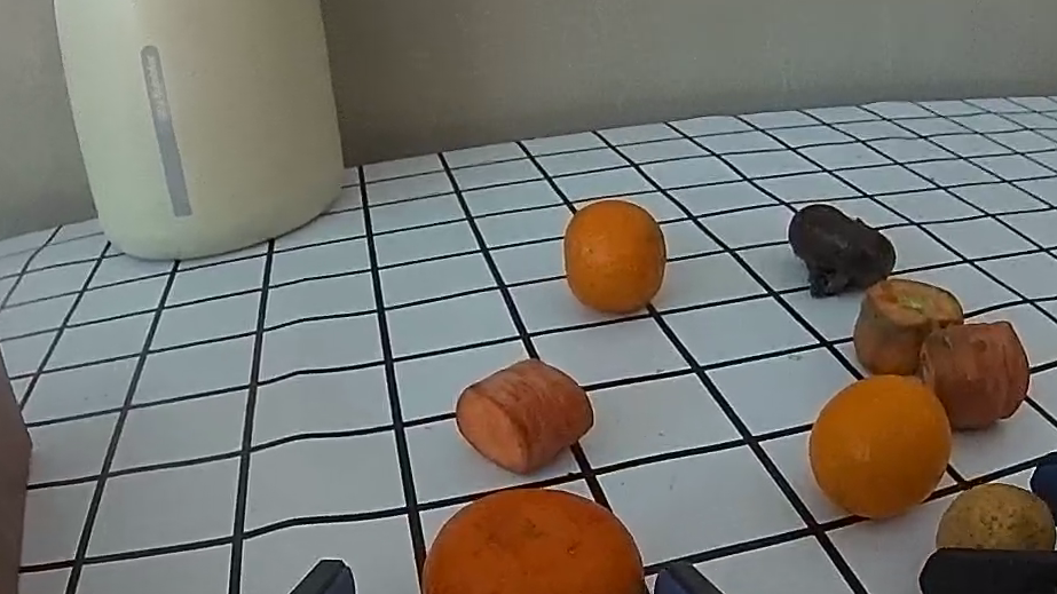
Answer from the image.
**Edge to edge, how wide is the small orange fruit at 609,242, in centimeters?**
3.5 cm

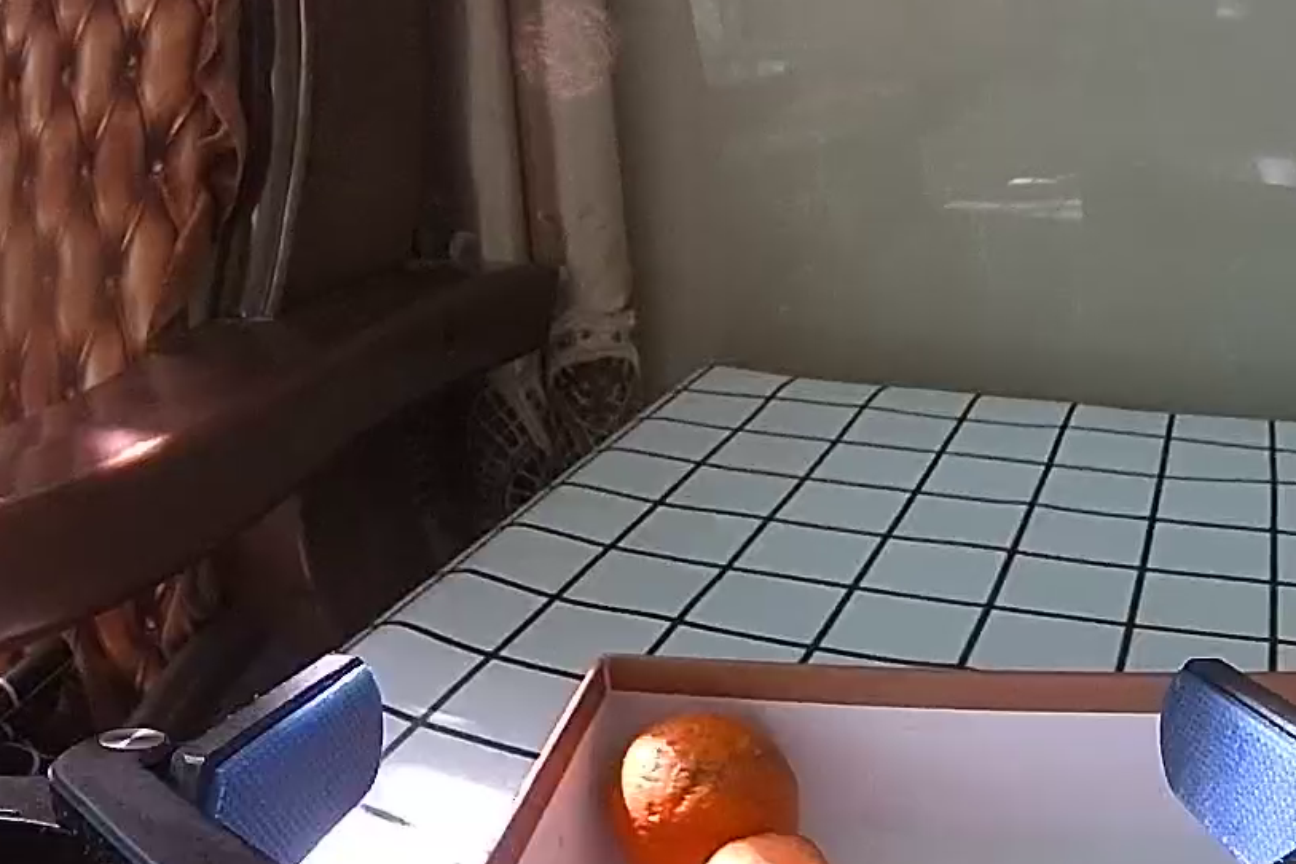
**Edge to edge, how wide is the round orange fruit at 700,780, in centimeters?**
4.0 cm

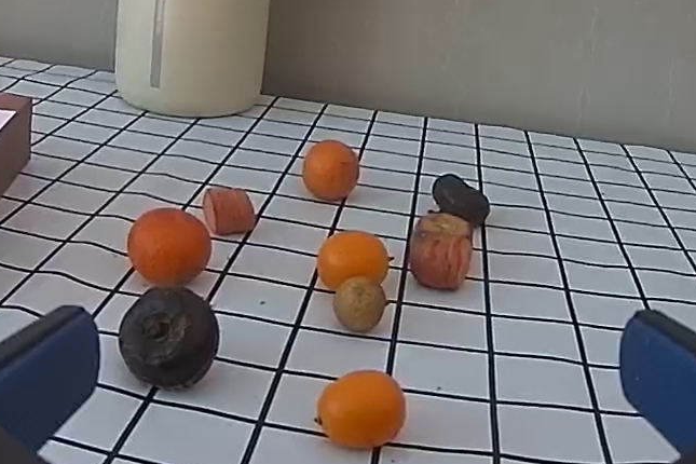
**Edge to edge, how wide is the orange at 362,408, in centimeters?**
3.4 cm

